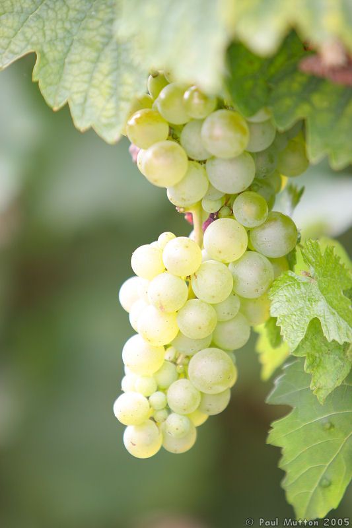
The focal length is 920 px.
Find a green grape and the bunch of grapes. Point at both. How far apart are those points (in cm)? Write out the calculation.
Green grape: at (212, 371), depth ≈ 30.9 cm
Bunch of grapes: at (201, 265), depth ≈ 30.7 cm
Gap across the image ≈ 3.6 cm
Depth gap = 30.9 - 30.7 = 0.2 cm
Total distance = sqrt(gap across the image^2 + depth gap^2) = sqrt(3.6^2 + 0.2^2) = 3.6 cm
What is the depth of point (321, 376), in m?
0.308
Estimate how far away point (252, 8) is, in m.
0.228
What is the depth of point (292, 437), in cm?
33.8
